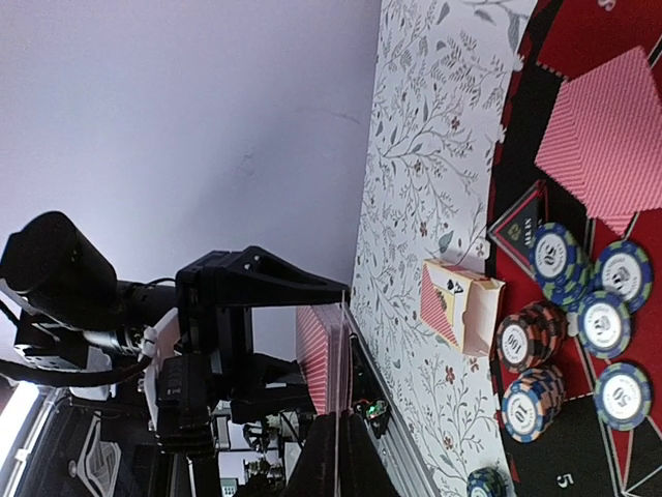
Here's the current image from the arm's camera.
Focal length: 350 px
[request] How far does the camera sit from the spot at [400, 389]? [inches] Just the number.
[reply] 17.4
[request] distance camera the spot at [548, 245]
[inches] Just the number.
[reply] 7.4
[request] what is distance of the spot at [76, 88] to the camera
[inches] Just the number.
[reply] 18.7
[request] Depth reading at the spot at [602, 80]? [inches] Just the number.
[reply] 5.8
[request] Please give distance of the spot at [602, 80] from the spot at [106, 61]. [inches] Just the number.
[reply] 26.9
[request] Report the depth value at the spot at [404, 152]. [inches] Just the number.
[reply] 17.2
[request] How far apart are the spot at [76, 88] and the spot at [413, 236] in real space, point to point? [inches] Just the number.
[reply] 24.6
